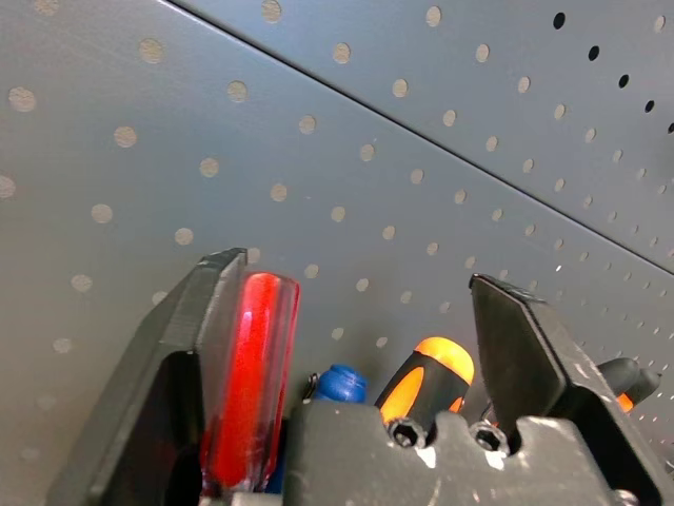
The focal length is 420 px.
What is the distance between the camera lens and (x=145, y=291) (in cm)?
14.0

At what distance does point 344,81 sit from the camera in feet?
0.454

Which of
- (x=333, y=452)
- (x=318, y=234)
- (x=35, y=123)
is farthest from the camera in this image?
(x=318, y=234)

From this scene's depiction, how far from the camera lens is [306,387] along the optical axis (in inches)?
7.14

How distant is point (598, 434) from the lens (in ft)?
0.244

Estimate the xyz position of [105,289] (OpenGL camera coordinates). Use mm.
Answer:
(-75, -11, -135)

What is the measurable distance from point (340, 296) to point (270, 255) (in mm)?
36

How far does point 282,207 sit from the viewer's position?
146mm

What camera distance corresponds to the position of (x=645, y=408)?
12.24 inches

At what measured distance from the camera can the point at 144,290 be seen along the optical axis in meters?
0.140

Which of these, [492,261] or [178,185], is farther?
[492,261]

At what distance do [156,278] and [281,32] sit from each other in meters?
0.089

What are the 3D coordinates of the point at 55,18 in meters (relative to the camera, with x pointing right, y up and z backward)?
(-0.071, 0.060, -0.105)

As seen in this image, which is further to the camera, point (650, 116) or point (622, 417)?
point (650, 116)

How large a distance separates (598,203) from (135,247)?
8.28 inches

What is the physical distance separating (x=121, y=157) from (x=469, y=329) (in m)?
0.166

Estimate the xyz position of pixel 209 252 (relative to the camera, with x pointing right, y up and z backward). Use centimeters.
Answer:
(-4.3, 0.1, -14.3)

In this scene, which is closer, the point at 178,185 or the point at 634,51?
the point at 178,185

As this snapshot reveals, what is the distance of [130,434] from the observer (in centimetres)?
6.1

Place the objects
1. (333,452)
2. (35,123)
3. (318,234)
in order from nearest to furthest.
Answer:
(333,452), (35,123), (318,234)

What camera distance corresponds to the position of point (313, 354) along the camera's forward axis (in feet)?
0.577

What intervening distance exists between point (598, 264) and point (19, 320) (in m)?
0.259

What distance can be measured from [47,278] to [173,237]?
3.9 centimetres
